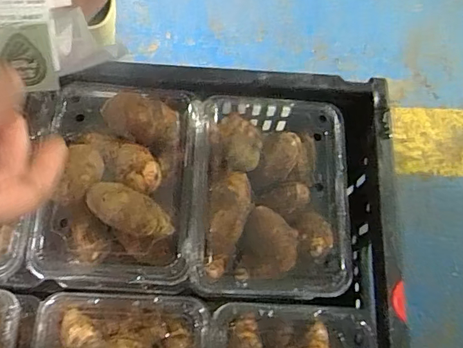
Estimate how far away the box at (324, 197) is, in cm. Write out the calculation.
Endpoints: (269, 98), (269, 297)
Physical span ≈ 18.8 cm
Span in pixels = 297 - 98 = 199 px
Focal length ≈ 440 px
Distance from the camera = focal length × physical span / span in pixels = 440 × 18.8 / 199 = 41.6 cm
